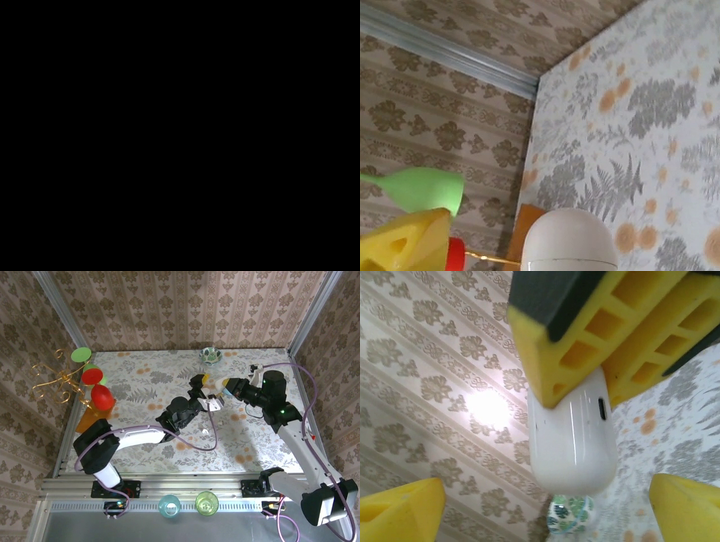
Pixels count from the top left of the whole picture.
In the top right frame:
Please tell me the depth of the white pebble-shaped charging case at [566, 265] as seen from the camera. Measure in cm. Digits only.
7.5
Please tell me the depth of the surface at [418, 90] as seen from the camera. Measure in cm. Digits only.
86.5
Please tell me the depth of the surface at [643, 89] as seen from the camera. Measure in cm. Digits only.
56.7
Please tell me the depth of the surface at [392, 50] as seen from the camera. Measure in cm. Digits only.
85.9
